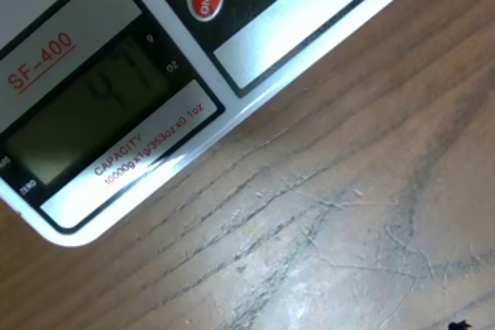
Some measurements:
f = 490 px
How about the display, does it exceed 2 inches across?
Answer:
No
Measure the display for me, longest side.
Answer:
2.0 inches
Work out how far the display is from the camera's viewpoint.
Answer:
5.9 inches
